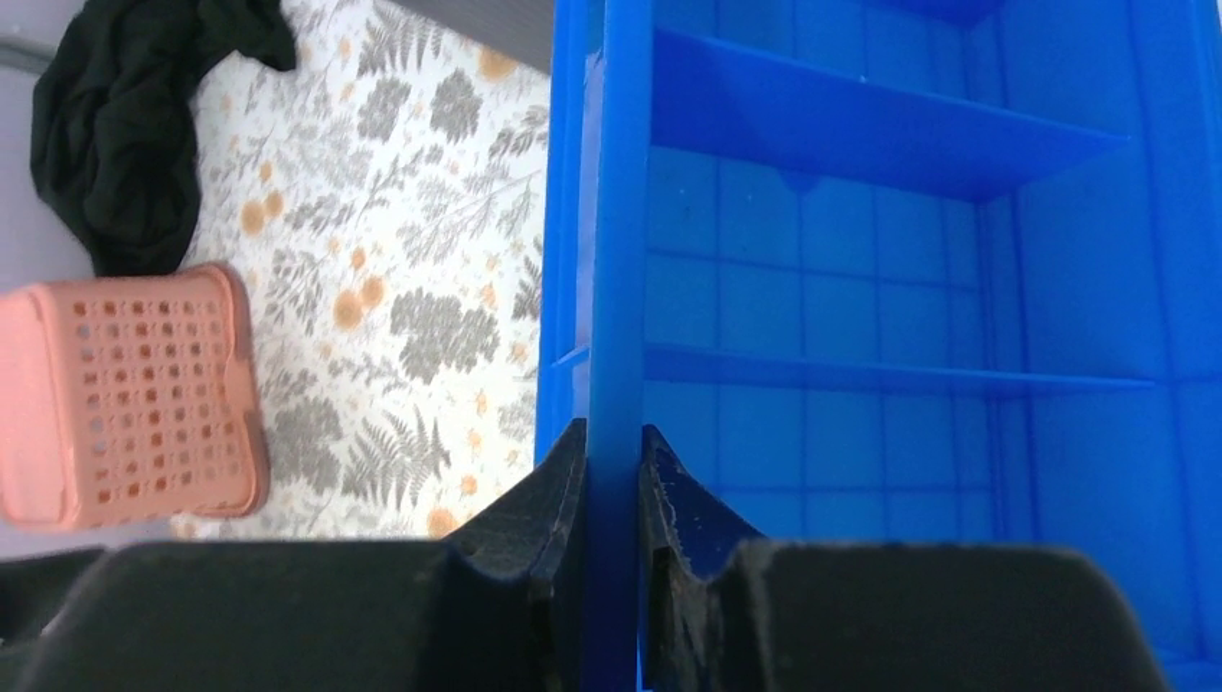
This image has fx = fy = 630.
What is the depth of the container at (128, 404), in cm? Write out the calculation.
True size ≈ 23.5 cm
Opposite edges: (116, 279), (136, 519)
Size in pixels = √((136 − 116)² + (519 − 279)²) = 241 px
Distance from the camera = focal length × true size / size in pixels = 630 × 23.5 / 241 = 61.4 cm
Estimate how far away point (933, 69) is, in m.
0.256
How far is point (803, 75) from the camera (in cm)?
18.7
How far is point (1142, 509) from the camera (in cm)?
20.6
